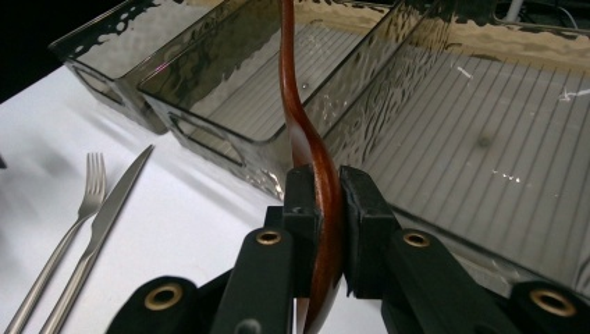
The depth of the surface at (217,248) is 0.236 m.
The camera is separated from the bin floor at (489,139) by 0.244 m.
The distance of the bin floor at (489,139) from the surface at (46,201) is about 0.422 m.
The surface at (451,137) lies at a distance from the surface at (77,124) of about 0.427 m.
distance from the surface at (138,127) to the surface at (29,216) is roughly 0.136 m
